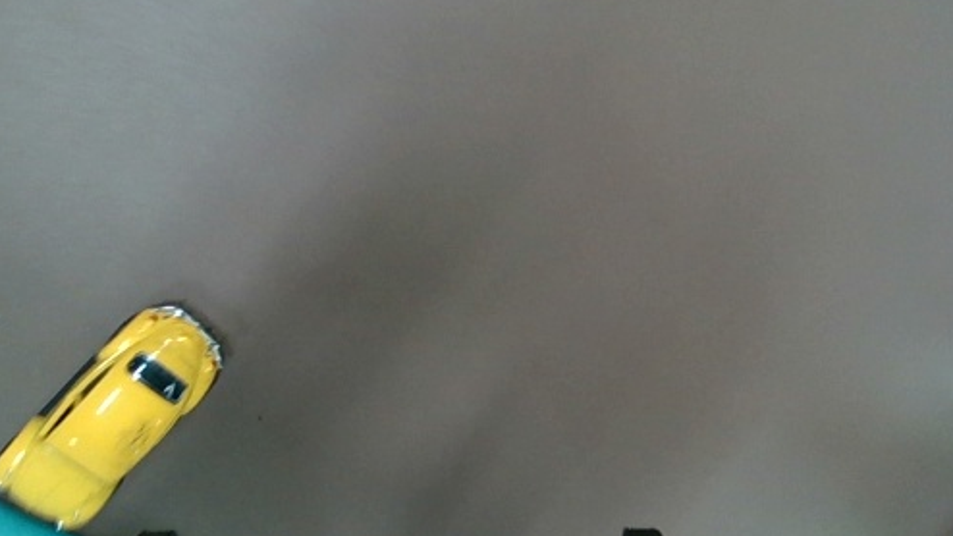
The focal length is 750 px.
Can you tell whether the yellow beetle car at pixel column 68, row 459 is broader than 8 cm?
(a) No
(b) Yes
a
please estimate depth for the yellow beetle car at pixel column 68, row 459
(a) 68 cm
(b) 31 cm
b
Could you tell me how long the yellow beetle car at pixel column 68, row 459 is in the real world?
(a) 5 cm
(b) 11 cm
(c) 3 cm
b
